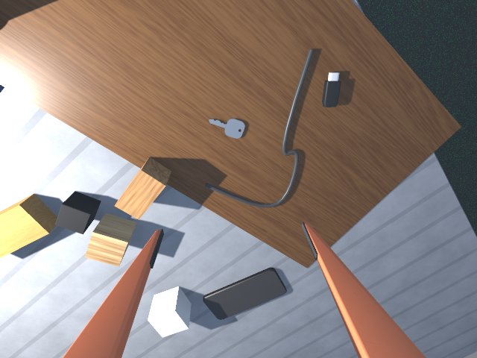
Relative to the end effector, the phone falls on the right.
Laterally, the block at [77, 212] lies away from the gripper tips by 0.207 meters to the left.
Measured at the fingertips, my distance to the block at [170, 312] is 0.343 meters.
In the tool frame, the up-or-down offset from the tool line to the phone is 0.307 meters down.
